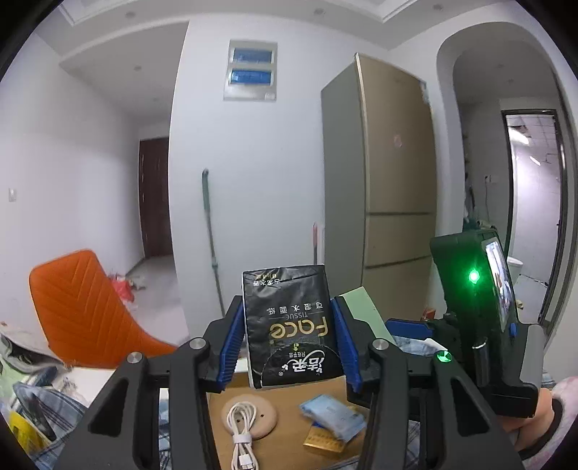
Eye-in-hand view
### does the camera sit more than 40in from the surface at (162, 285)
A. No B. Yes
B

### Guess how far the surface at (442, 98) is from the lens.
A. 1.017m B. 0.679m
A

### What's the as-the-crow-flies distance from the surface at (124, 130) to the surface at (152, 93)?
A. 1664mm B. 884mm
B

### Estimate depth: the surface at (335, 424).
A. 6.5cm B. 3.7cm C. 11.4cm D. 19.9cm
D

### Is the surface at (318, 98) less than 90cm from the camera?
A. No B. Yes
A

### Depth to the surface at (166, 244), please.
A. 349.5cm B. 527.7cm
A

